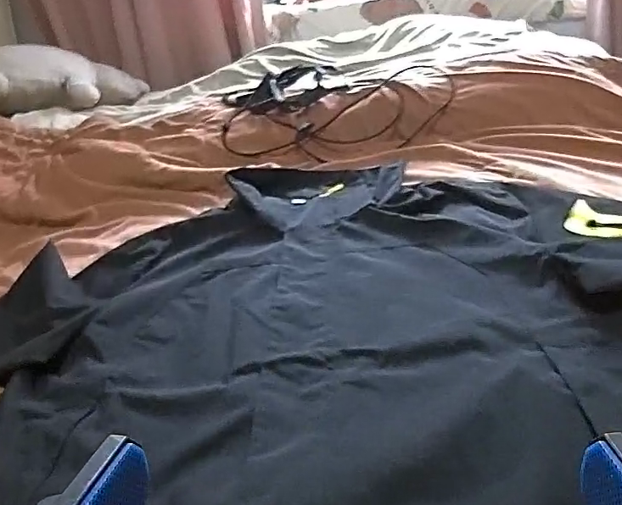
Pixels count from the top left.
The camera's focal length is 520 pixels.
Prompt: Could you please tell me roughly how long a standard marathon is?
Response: A standard marathon is about 42.2 kilometres long.

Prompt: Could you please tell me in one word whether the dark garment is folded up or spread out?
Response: Spread

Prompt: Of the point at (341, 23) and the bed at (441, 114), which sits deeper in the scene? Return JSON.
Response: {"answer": "point at (341, 23)"}

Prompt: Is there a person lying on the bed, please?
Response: No, there isn't.

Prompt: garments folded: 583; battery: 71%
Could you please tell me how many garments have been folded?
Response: 583 garments

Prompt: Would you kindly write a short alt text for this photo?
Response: A dark collared garment lies on a bed with orange covers, with a tangle of black cable behind it.

